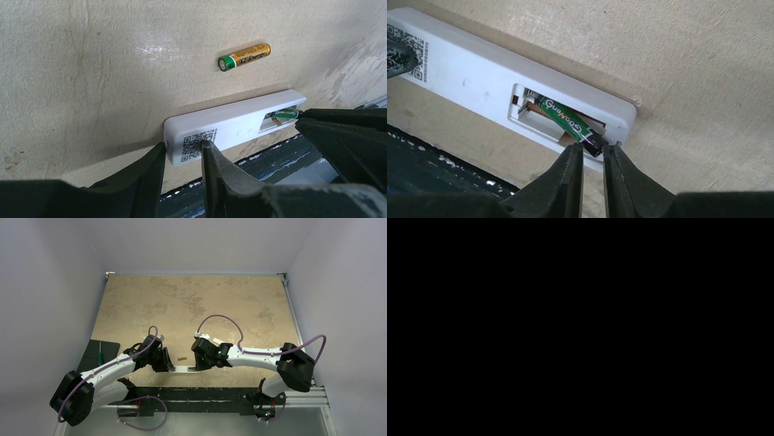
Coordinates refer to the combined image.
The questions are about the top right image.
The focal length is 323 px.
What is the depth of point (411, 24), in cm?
16.7
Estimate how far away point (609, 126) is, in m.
0.155
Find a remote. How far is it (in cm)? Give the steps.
Position in the image: (478, 75)
Opposite edges: (485, 117), (513, 52)
Size in pixels = √((513 − 485)² + (117 − 52)²) = 71 px
True size ≈ 3.8 cm
Depth = focal length × true size / size in pixels = 323 × 3.8 / 71 = 17.3 cm
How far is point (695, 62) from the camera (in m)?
0.151
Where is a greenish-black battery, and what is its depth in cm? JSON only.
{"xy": [567, 120], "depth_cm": 15.8}
